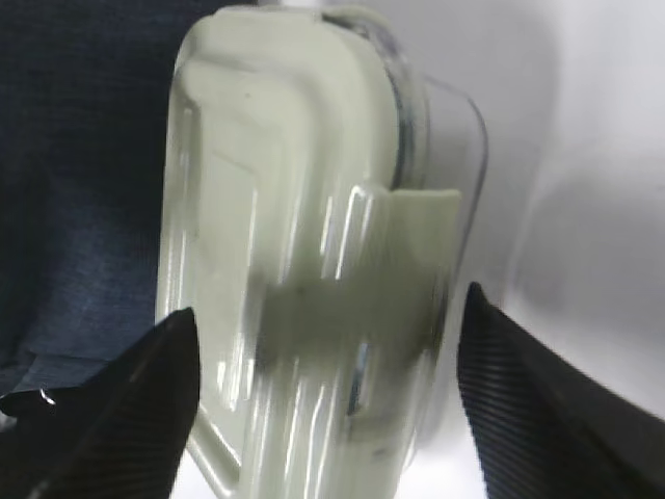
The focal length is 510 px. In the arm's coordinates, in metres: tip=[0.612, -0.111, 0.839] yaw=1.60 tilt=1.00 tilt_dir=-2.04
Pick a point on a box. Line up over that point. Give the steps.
Box: pixel (301, 239)
Where the gripper would land: (329, 337)
Gap right in the picture ≈ 0.006 m, after correcting for the viewing angle (in raw pixels, the point is left of the landing spot)
Gap up in the picture ≈ 0.023 m
Picture right, in the arm's axes = (cos(yaw), sin(yaw)) = (cos(1.60), sin(1.60)) = (-0.029, 1.000)
Picture up, in the arm's axes = (-sin(yaw), cos(yaw)) = (-1.000, -0.029)
Move = gap right × picture right + gap up × picture up = 0.006 × (-0.029, 1.000) + 0.023 × (-1.000, -0.029) = (-0.023, 0.005) m
Target = tip + move = (0.612, -0.111) + (-0.023, 0.005) = (0.589, -0.106) m
Distance to move = √((-0.023)² + 0.005²) = 0.024 m
Lined up before moving (within 0.02 m)? 0.024 ≥ 0.02, so no
